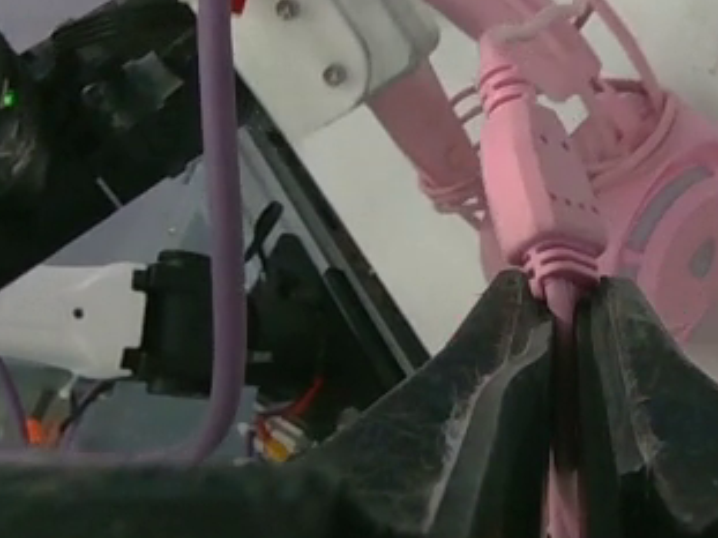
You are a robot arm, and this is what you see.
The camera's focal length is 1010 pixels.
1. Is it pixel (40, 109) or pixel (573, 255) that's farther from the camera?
Pixel (40, 109).
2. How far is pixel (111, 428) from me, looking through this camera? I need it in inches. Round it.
~38 inches.
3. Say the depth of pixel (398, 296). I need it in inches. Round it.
~27 inches.
